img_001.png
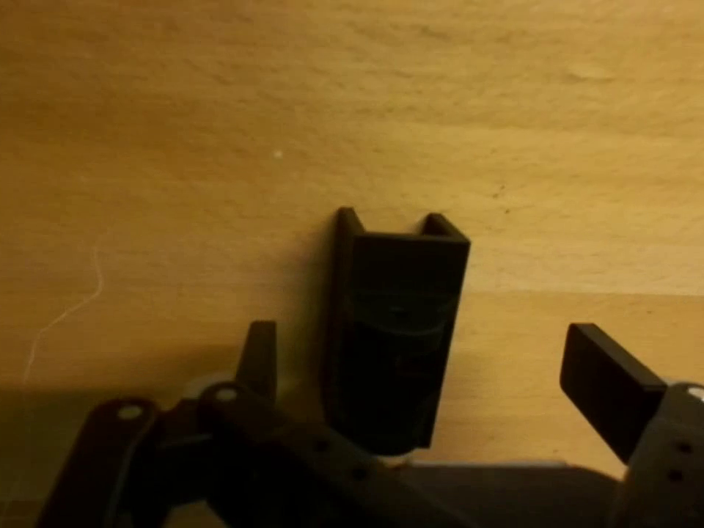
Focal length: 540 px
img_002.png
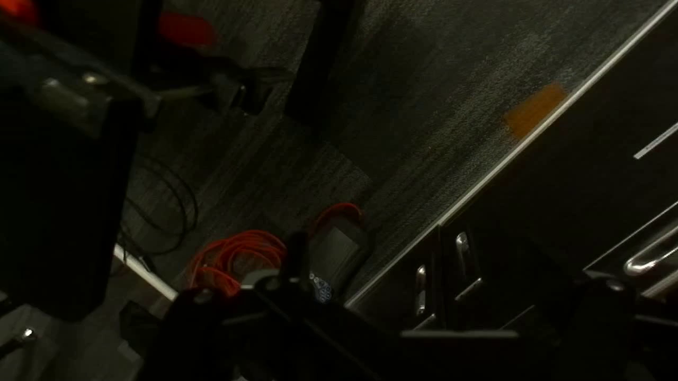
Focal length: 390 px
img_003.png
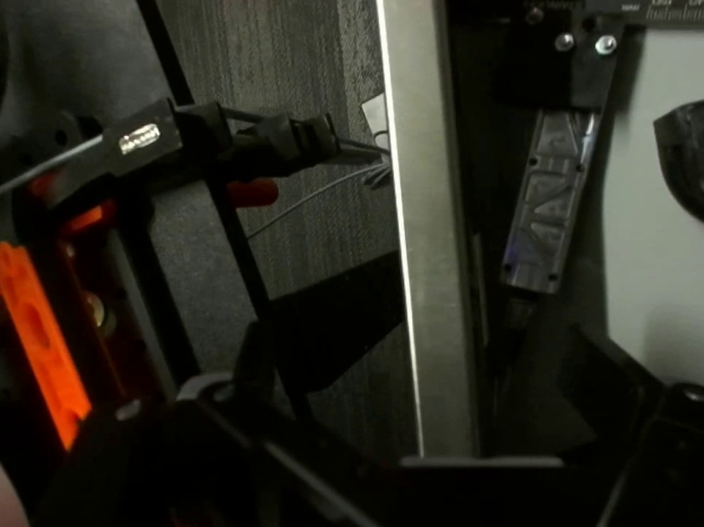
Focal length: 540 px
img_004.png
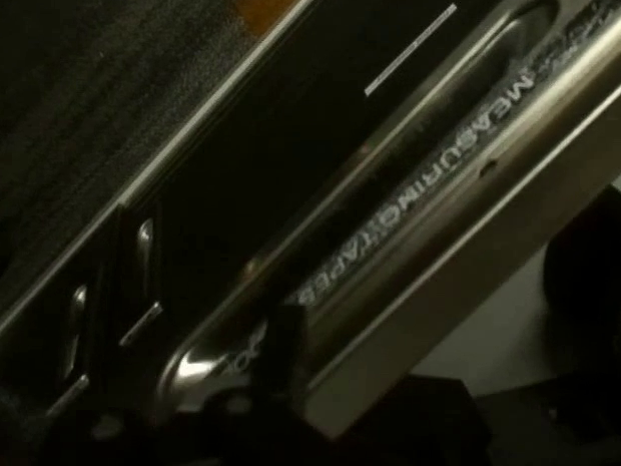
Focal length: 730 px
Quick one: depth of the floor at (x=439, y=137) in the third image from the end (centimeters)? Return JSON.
{"estimate_cm": 100.2}
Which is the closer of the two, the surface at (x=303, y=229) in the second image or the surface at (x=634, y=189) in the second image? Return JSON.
{"estimate": "surface at (x=634, y=189) in the second image"}
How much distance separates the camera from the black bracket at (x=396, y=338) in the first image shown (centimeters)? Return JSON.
{"estimate_cm": 16.3}
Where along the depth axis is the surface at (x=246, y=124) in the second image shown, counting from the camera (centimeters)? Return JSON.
{"estimate_cm": 109.8}
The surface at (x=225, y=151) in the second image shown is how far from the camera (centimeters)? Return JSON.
{"estimate_cm": 114.5}
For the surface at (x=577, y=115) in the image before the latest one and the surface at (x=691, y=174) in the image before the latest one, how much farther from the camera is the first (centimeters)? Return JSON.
{"estimate_cm": 4.7}
